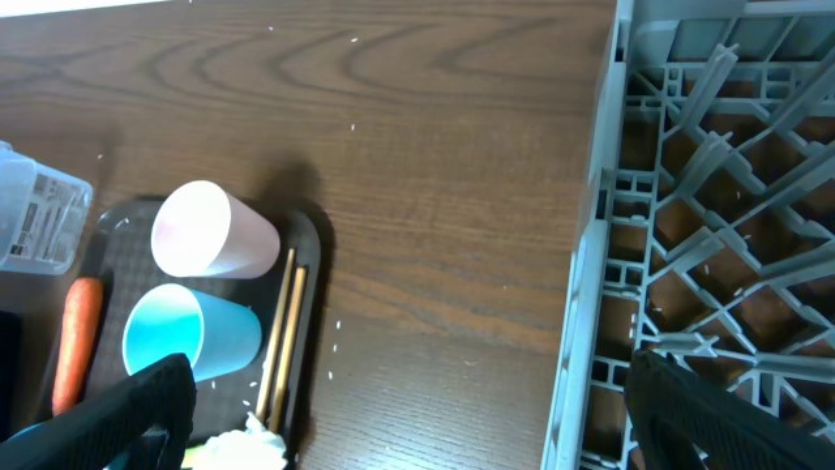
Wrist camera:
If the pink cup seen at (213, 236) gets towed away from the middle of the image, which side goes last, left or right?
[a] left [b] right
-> [b]
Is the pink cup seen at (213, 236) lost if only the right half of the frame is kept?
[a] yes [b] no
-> [a]
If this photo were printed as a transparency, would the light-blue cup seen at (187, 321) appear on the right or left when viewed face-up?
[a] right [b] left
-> [b]
